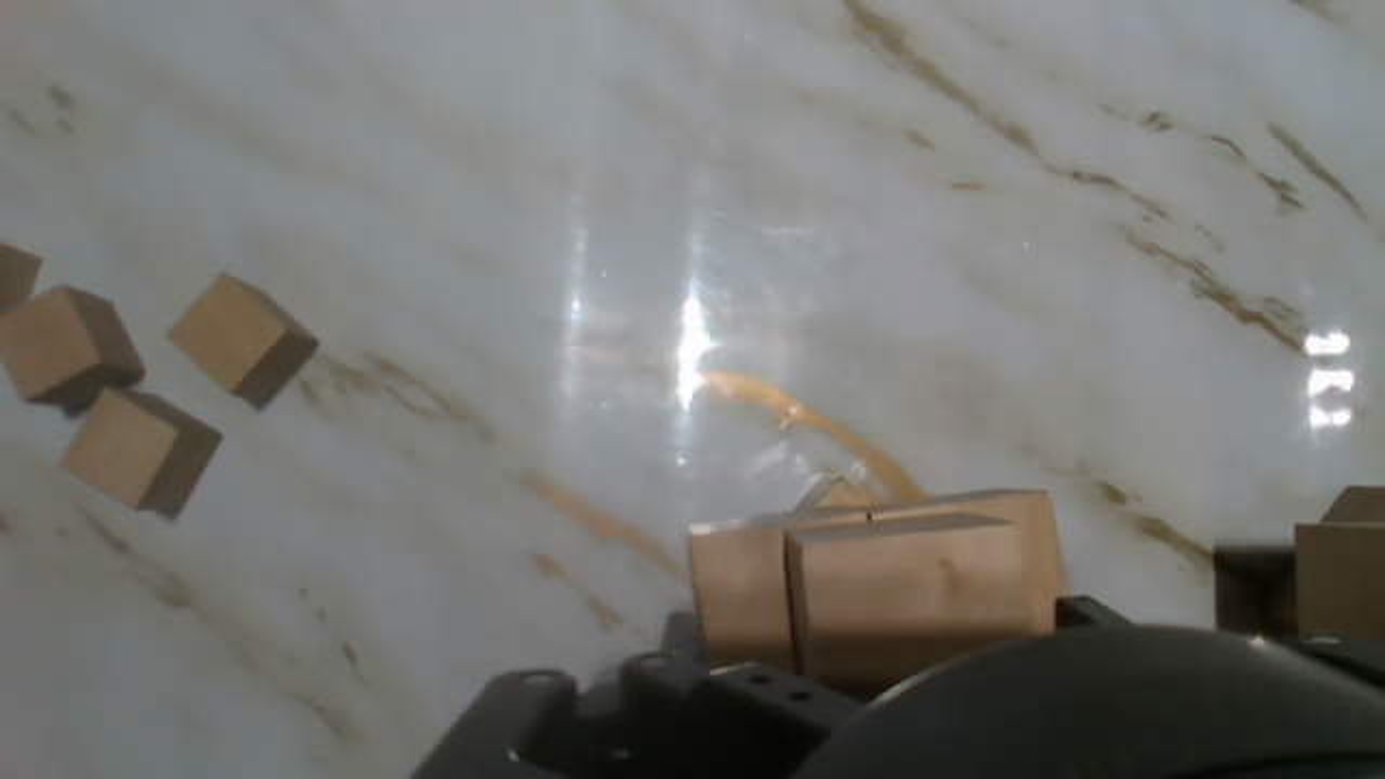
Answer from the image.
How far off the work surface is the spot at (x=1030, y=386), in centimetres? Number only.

0.0

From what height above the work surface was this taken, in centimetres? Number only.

36.0

